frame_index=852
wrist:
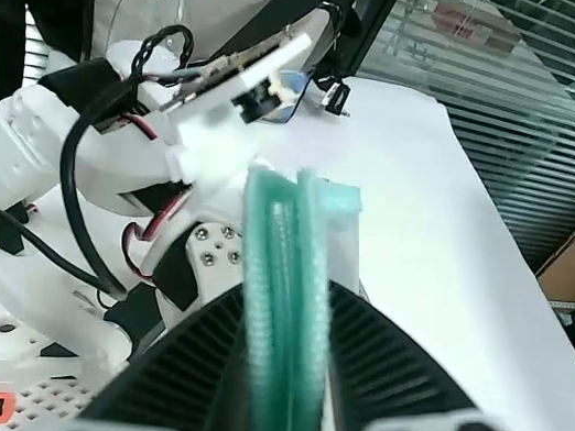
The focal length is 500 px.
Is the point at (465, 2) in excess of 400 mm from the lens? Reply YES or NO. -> YES.
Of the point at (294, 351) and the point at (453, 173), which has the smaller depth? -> The point at (294, 351).
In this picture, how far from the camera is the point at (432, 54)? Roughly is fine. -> 891 mm.
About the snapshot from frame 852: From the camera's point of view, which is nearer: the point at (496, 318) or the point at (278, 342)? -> The point at (278, 342).
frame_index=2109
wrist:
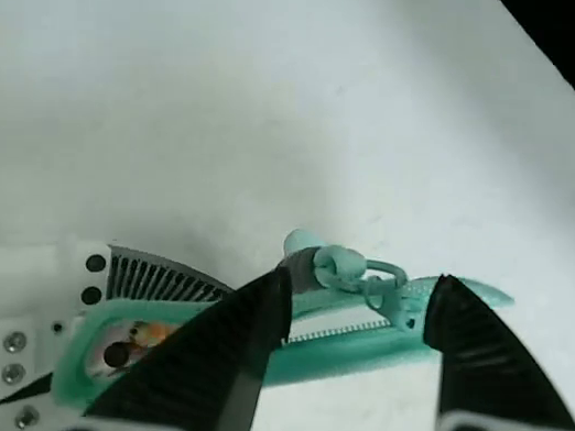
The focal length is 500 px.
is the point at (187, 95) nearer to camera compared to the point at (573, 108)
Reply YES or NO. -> YES.
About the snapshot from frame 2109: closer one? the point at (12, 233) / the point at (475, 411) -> The point at (475, 411).
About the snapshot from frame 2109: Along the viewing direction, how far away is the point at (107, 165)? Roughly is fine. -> 342 mm.
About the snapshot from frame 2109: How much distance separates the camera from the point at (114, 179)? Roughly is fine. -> 341 mm.
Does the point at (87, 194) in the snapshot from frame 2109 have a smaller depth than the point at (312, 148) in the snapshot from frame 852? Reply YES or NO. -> YES.
